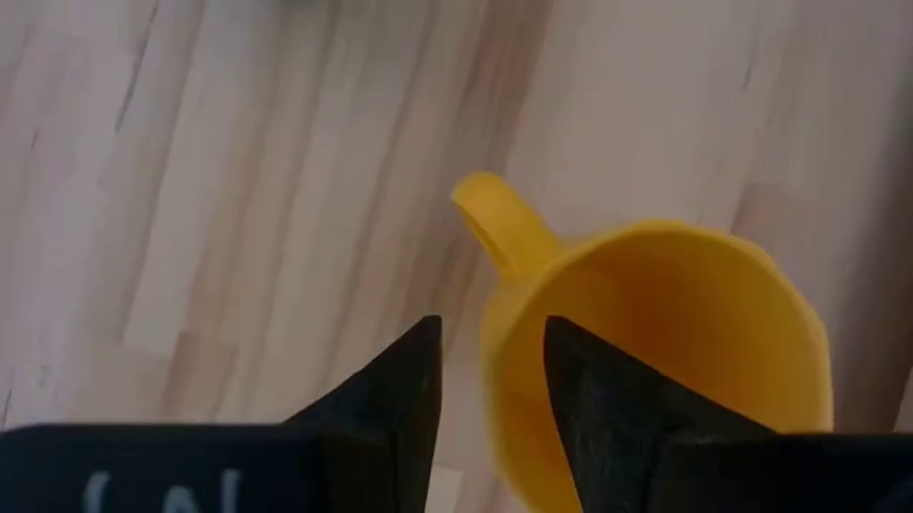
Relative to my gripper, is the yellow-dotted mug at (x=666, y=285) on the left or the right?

right

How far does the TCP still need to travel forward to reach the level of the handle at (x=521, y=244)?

~0.03 meters

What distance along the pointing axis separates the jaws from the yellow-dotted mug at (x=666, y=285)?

~0.05 meters

